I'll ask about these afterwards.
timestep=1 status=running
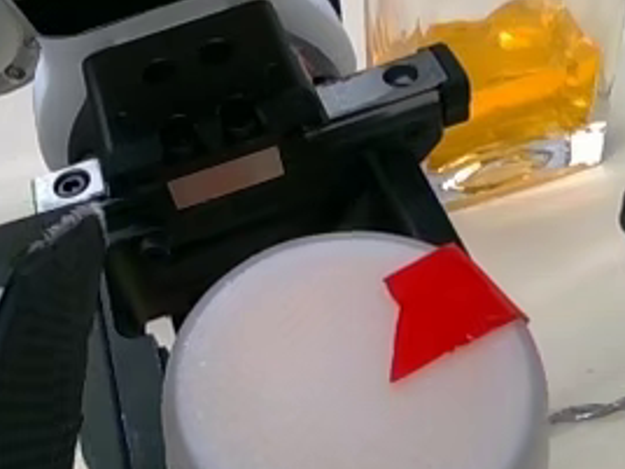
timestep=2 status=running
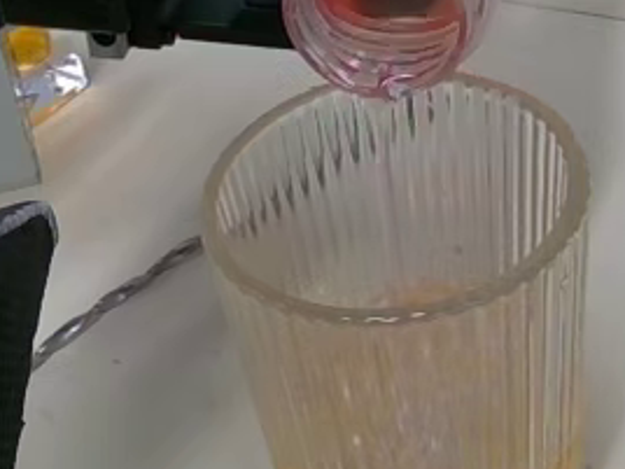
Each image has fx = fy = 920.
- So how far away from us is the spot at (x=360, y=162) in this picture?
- From the lens, the spot at (x=360, y=162) is about 19.1 centimeters away.
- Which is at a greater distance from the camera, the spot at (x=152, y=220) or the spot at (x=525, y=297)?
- Comparing the spot at (x=152, y=220) with the spot at (x=525, y=297), the object at greater depth is the spot at (x=152, y=220).
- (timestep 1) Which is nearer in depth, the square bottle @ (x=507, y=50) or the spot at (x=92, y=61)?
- Looking at the square bottle @ (x=507, y=50) and the spot at (x=92, y=61), what sits nearer the lens is the spot at (x=92, y=61).
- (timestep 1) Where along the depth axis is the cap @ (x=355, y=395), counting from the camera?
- The camera's distance to the cap @ (x=355, y=395) comes out to 8.4 centimeters.
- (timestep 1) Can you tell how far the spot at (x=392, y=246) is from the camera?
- From where the picture was taken, the spot at (x=392, y=246) is about 9.5 centimeters away.
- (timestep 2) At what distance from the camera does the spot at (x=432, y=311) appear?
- As far as I can tell, the spot at (x=432, y=311) is 13.9 centimeters from the camera.
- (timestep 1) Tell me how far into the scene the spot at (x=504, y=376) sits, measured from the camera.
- Along the camera's viewing axis, the spot at (x=504, y=376) is 8.3 centimeters out.
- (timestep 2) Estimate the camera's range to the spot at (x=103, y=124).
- The depth of the spot at (x=103, y=124) is 35.9 centimeters.
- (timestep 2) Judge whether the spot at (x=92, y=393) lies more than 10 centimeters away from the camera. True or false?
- True
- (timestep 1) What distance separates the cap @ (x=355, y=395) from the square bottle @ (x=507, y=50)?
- The straight-line distance between the cap @ (x=355, y=395) and the square bottle @ (x=507, y=50) is 28.1 centimeters.
